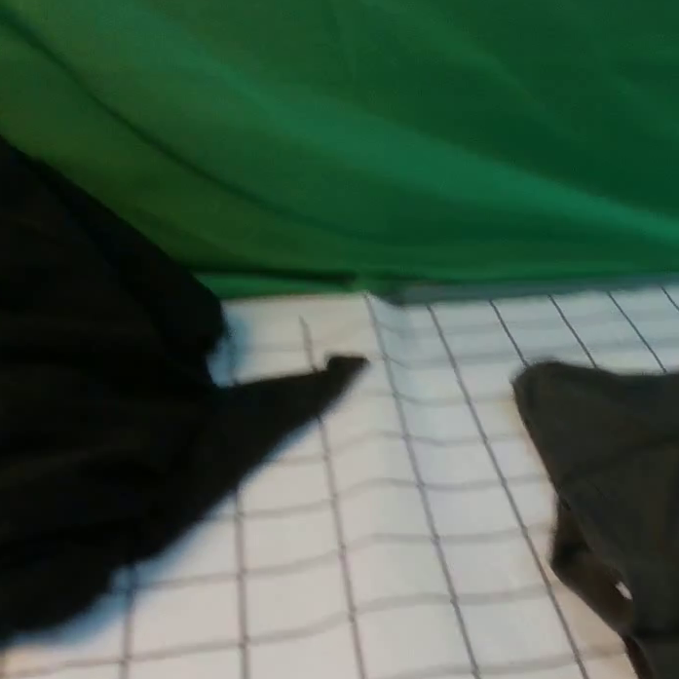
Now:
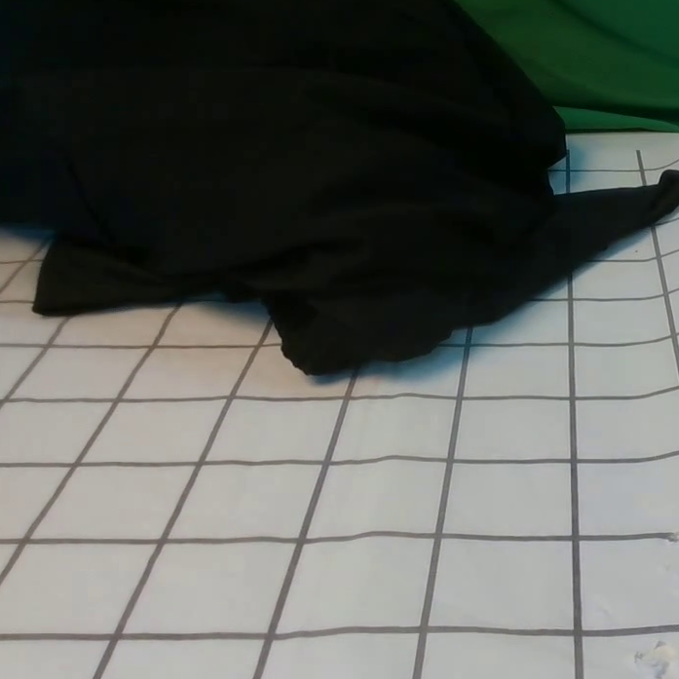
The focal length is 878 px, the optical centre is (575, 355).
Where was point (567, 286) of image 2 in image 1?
[233, 500]
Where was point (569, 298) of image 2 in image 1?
[236, 513]
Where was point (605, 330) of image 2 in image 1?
[276, 549]
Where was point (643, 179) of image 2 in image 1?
[309, 358]
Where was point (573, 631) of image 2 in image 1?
out of view
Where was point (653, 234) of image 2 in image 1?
[320, 424]
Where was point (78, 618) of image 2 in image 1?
out of view
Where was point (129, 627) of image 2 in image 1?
out of view
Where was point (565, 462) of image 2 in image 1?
out of view
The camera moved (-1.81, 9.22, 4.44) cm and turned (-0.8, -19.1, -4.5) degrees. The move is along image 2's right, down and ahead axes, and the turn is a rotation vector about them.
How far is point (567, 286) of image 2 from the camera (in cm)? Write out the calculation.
Match in image 1: (233, 500)
Lens distortion: small
Corrected for the turn = (233, 500) rotated by (0.8, 19.1, 4.5) degrees = (533, 463)
Parallax in y = 463 - 286 = 177 px
Pixels from centre = 463 - 355 = 108 px
Depth = (focal length · move down - pixels from centre · move ahead) / parallax = (878 · 9.22 - 108 · 4.44) / 177 = (8095.16 - 479.52) / 177 = 7615.64 / 177 = 43.0 cm
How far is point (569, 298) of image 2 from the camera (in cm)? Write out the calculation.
Match in image 1: (236, 513)
Lens distortion: small
Corrected for the turn = (236, 513) rotated by (0.8, 19.1, 4.5) degrees = (534, 476)
Parallax in y = 476 - 298 = 178 px
Pixels from centre = 476 - 355 = 121 px
Depth = (focal length · move down - pixels from centre · move ahead) / parallax = (878 · 9.22 - 121 · 4.44) / 178 = (8095.16 - 537.24) / 178 = 7557.92 / 178 = 42.5 cm
